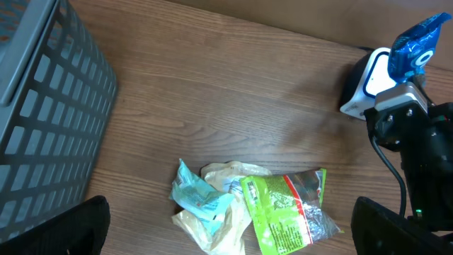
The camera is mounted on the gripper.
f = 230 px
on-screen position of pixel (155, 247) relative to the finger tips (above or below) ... below
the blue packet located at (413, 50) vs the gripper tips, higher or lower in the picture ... higher
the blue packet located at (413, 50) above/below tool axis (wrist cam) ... 3.6 cm up
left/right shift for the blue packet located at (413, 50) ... 22.3 cm to the right
